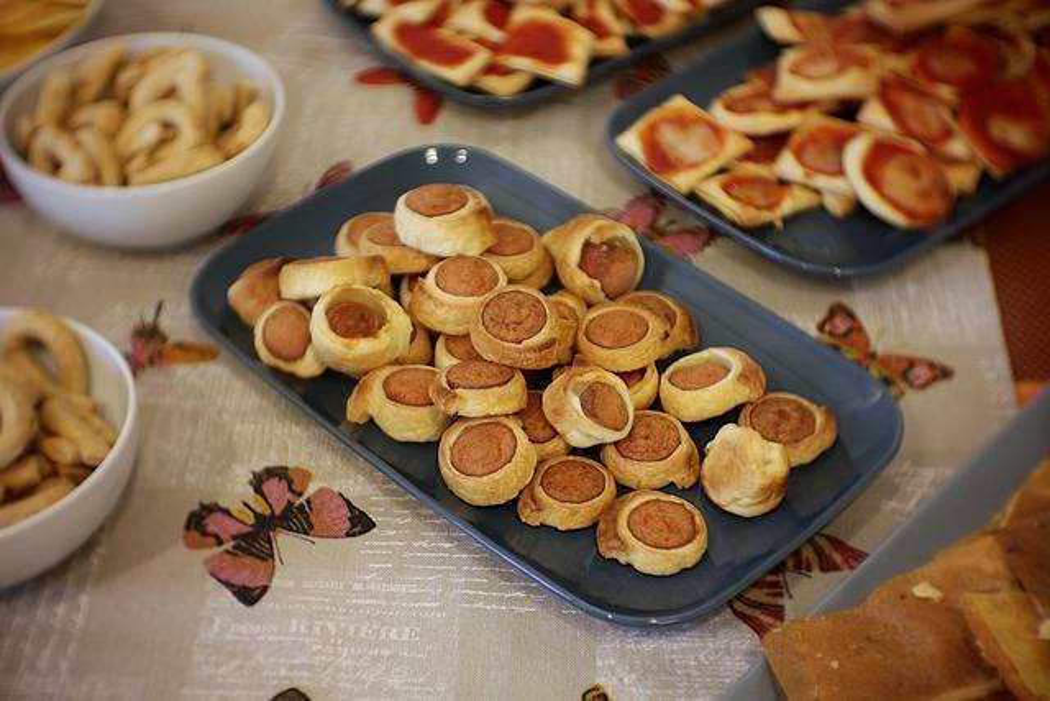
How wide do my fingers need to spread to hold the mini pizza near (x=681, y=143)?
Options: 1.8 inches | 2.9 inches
1.8 inches

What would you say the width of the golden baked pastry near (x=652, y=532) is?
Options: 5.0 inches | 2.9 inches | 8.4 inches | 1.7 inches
1.7 inches

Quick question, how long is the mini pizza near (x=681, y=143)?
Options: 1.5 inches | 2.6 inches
2.6 inches

